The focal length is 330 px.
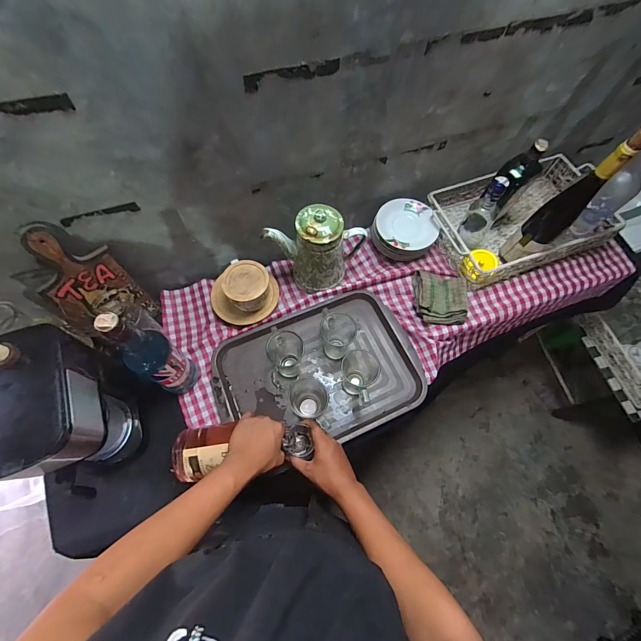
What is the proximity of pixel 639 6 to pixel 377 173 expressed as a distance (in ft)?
1.73

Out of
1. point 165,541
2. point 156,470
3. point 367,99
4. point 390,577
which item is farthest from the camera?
point 156,470

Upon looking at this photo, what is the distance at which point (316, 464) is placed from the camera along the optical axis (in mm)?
565

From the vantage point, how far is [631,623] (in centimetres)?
115.5

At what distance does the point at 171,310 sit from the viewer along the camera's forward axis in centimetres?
78.8

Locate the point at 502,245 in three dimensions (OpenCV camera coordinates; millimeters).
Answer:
(463, -191, 831)

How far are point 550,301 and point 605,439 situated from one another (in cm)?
107.6

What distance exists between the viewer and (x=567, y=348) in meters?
1.42

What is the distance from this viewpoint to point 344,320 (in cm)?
75.1

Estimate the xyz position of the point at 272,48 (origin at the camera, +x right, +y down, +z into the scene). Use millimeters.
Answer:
(-65, -373, 448)

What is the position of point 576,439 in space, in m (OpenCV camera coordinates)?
(1.097, 0.512, 1.403)

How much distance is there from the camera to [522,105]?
70.0 centimetres

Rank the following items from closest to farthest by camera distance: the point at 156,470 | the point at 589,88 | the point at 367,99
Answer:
the point at 367,99 → the point at 156,470 → the point at 589,88

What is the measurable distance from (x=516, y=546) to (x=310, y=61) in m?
1.67

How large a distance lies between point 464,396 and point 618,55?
1.14 m

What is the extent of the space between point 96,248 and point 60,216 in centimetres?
7.9

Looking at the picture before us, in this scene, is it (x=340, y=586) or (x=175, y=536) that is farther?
(x=175, y=536)

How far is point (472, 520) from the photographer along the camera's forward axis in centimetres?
128.9

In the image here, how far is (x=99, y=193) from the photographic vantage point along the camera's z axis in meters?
0.54

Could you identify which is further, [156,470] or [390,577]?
[156,470]

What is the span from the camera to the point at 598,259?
0.82 m

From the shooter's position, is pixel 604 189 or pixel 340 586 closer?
pixel 340 586

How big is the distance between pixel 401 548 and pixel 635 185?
78.0 cm
